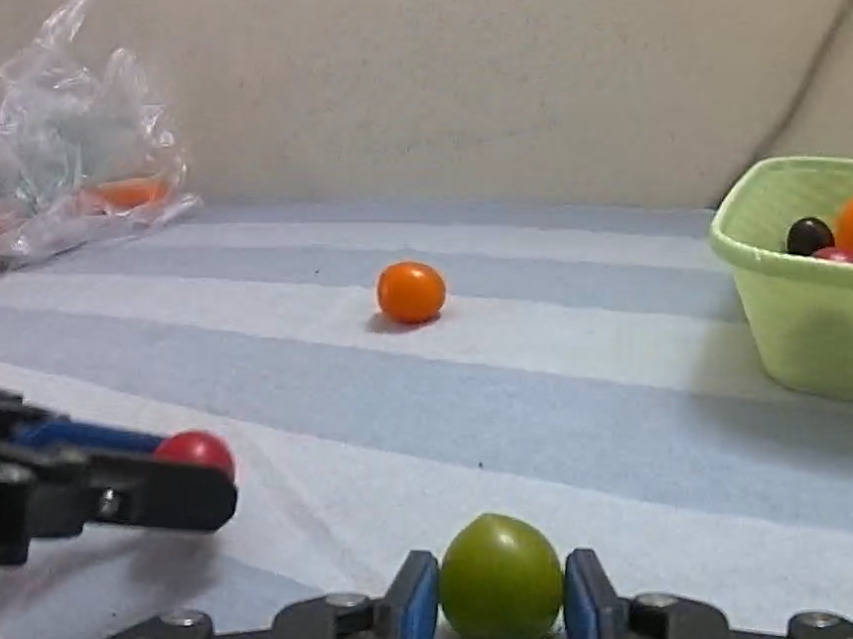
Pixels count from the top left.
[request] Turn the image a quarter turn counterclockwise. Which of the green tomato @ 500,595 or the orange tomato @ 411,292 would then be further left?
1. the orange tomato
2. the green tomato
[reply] 1
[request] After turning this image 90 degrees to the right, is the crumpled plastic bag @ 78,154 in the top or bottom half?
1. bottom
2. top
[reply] 2
